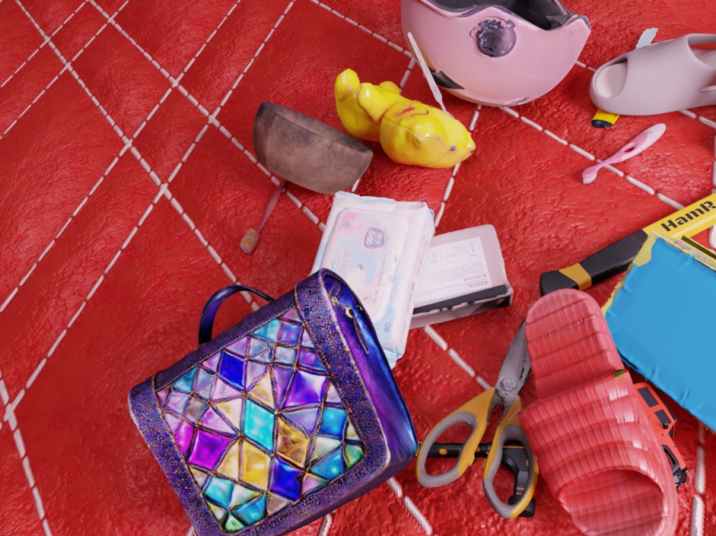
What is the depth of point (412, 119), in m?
0.889
